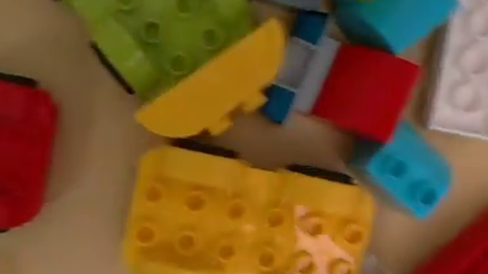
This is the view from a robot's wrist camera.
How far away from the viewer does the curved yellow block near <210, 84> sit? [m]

0.178 metres

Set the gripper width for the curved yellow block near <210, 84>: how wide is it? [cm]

2.1 centimetres

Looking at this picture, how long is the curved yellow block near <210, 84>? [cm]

5.6 centimetres

